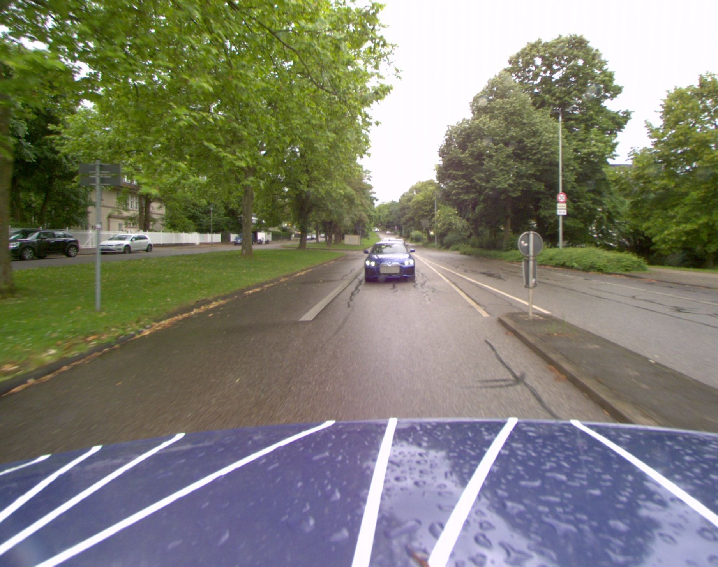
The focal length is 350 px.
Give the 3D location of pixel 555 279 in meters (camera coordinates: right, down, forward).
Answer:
(8.30, -0.17, 14.21)

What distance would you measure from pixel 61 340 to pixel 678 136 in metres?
25.6

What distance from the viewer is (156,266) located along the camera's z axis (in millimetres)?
16328

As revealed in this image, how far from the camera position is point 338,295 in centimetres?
1080

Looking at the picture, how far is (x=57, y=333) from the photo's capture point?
21.5 feet

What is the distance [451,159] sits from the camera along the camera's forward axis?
78.0 ft

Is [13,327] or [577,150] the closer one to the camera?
[13,327]

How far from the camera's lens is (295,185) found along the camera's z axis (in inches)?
1182

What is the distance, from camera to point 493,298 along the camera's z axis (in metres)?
9.29

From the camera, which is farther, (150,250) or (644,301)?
(150,250)

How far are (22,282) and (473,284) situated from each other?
12873mm

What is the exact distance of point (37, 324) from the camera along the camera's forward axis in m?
7.02

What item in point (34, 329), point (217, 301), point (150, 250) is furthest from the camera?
point (150, 250)

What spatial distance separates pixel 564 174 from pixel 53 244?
30.9 m

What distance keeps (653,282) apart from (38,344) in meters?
17.8

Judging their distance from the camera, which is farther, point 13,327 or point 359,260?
point 359,260

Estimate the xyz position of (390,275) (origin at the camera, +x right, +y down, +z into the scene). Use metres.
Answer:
(1.22, -0.33, 12.80)

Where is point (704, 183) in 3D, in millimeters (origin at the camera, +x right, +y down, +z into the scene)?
(18407, -5228, 16606)

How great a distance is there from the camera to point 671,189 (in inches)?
673

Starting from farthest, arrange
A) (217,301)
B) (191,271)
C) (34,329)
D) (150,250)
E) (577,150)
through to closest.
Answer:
(150,250), (577,150), (191,271), (217,301), (34,329)

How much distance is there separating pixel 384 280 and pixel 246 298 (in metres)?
4.45

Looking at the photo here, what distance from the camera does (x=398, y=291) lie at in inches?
438

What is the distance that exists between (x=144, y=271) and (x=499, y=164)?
21.2 m
